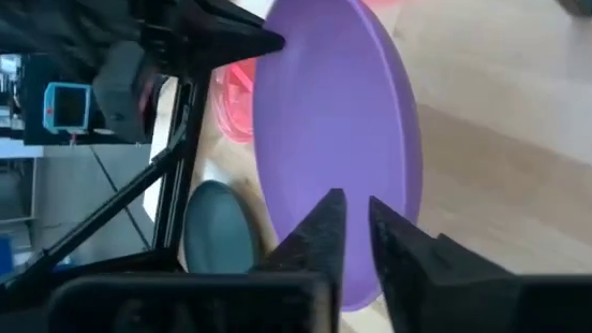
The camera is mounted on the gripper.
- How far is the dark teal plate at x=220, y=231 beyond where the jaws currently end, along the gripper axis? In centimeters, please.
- I'd say 34.0 centimeters.
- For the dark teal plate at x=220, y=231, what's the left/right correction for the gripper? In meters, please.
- I'd say 0.157 meters to the left.
